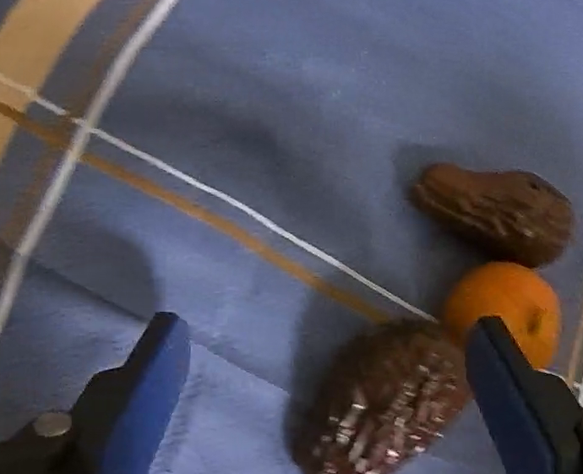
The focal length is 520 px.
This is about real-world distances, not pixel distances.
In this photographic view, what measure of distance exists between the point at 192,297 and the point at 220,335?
0.013 metres

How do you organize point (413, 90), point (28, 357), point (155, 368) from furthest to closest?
1. point (413, 90)
2. point (28, 357)
3. point (155, 368)

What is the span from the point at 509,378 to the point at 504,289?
5.9cm

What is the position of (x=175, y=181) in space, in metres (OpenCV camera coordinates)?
(-0.034, -0.016, 0.148)

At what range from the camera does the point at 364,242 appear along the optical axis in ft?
0.530

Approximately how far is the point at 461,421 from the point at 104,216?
0.429 feet

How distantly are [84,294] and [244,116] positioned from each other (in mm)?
72

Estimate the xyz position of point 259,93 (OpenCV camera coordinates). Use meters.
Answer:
(-0.010, -0.045, 0.160)

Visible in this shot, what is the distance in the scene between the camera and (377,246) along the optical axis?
0.534 ft

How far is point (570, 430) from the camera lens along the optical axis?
7.4 centimetres

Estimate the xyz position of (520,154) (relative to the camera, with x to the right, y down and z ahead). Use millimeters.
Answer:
(89, -31, 185)

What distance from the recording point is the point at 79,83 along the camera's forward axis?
5.68 inches

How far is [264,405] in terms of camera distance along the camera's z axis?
0.145m

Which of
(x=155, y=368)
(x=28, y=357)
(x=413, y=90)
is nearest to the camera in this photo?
(x=155, y=368)

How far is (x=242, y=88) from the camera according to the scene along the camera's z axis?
158 millimetres

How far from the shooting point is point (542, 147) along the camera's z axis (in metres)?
0.189

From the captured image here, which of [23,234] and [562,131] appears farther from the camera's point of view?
[562,131]

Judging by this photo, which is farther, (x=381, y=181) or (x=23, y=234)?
(x=381, y=181)

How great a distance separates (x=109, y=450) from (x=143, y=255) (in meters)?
0.075

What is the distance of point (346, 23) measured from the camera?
0.566 ft

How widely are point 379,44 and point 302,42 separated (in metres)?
0.030

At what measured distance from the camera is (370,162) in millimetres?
167

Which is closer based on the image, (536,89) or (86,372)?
(86,372)
